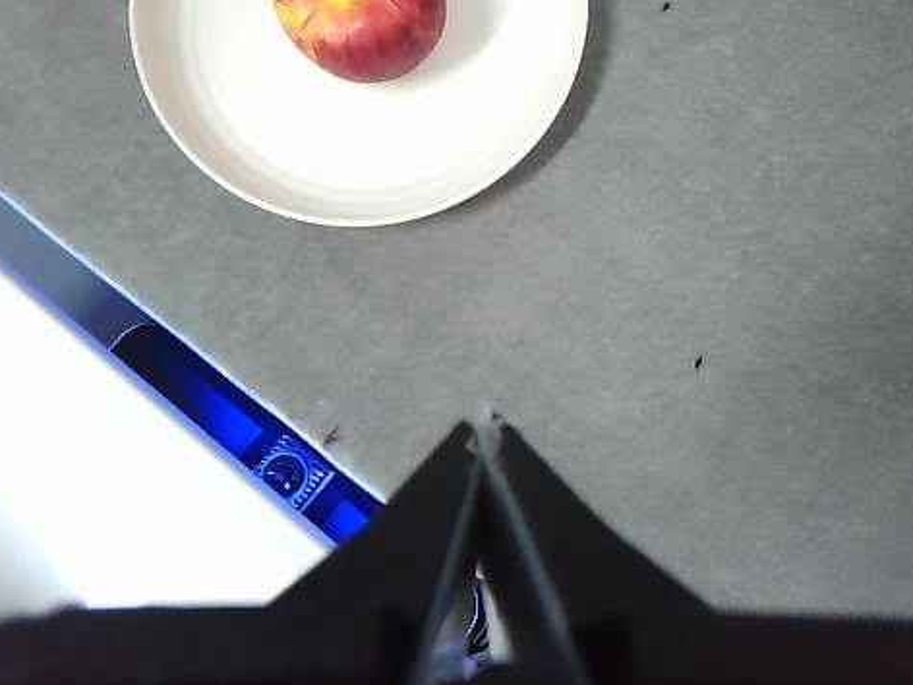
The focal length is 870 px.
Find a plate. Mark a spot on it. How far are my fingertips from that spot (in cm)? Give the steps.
Where the fingertips would meet: at (492, 440), depth ≈ 13.4 cm
Plate: at (316, 148), depth ≈ 38.8 cm
Forward = object depth − fingertip depth = 38.8 − 13.4 = 25.4 cm
Right of the fingertips ≈ -7.9 cm
Down from the fingertips ≈ -8.1 cm
Distance = √(forward² + right² + down²) = √(25.4² + (-7.9)² + (-8.1)²) = 27.8 cm
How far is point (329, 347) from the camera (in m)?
0.38
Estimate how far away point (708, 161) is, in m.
0.39
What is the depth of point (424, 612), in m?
0.08
